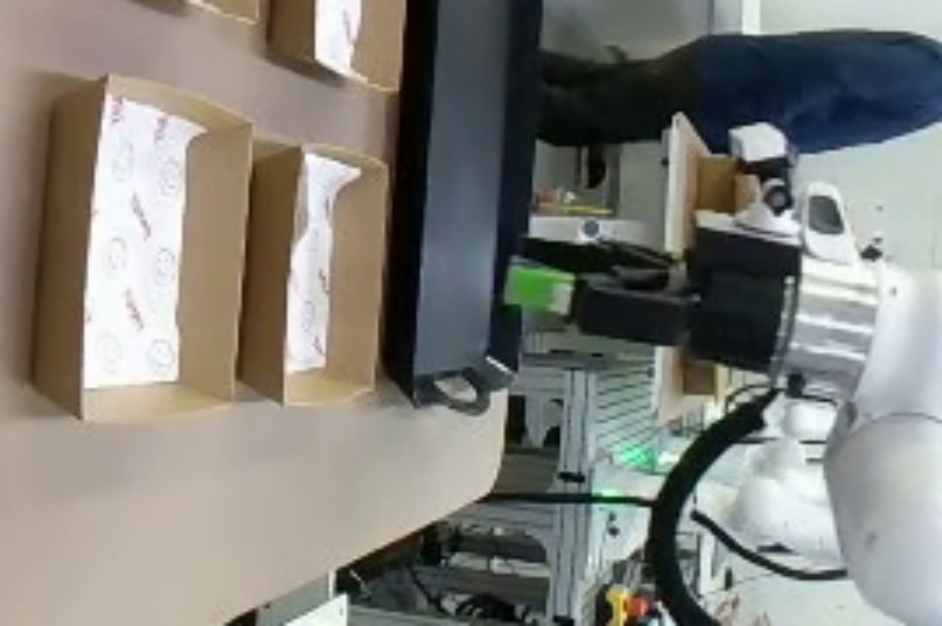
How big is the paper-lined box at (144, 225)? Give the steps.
Actual size ≈ 15.7 cm
Edges: (129, 420), (156, 85)
Size in the image = sqrt((156 - 129)^2 + (420 - 85)^2) = 336 px
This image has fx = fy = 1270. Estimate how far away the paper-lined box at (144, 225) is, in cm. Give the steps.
Depth = focal length * actual size / size in the image = 1270 * 15.7 / 336 = 59.3 cm
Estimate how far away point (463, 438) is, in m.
1.119
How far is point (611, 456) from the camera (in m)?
2.767
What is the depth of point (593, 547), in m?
2.619
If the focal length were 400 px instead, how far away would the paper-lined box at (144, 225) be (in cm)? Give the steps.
Depth = focal length * actual size / size in the image = 400 * 15.7 / 336 = 18.7 cm
